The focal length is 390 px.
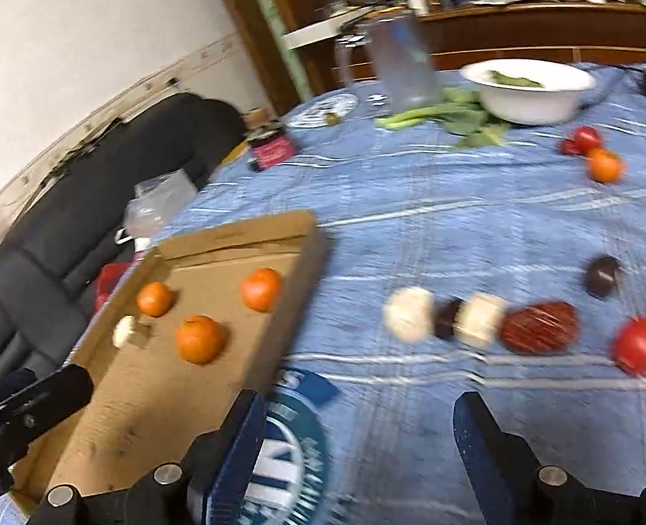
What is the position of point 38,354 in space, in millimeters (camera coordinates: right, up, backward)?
(-815, -236, -867)

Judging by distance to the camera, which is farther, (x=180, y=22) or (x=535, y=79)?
(x=180, y=22)

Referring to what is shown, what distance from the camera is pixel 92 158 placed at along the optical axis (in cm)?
110.5

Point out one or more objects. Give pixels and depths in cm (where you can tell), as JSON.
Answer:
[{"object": "glass jug", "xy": [400, 61]}, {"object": "tomato", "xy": [641, 345], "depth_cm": 13.6}, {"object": "white bowl", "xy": [527, 89], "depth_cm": 31.8}]

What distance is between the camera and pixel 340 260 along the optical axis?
1.018 ft

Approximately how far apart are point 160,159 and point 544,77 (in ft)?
3.772

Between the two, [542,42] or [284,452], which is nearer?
[284,452]

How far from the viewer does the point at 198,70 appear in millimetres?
1465

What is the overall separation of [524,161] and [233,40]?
5.455ft

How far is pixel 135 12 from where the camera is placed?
1199 mm

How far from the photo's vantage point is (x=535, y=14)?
2.221 feet

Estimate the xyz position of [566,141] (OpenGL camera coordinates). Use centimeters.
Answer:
(22.4, 11.9, -30.1)

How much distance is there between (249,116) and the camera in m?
0.480

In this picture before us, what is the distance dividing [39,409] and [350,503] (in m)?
0.144

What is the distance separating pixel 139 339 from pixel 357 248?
20.9 centimetres

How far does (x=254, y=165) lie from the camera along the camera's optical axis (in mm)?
530

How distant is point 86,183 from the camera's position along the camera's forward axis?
1.056m

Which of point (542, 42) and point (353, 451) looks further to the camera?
point (542, 42)
